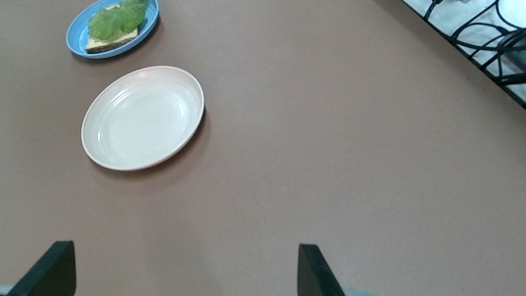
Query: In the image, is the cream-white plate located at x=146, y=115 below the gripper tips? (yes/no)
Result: No.
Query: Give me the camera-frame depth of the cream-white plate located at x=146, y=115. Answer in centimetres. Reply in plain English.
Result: Somewhere near 59.8 centimetres.
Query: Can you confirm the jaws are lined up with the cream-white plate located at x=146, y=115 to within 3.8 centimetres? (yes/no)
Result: No.
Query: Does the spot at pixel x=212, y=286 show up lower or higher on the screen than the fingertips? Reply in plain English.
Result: In the picture, the spot at pixel x=212, y=286 appears lower than the fingertips.
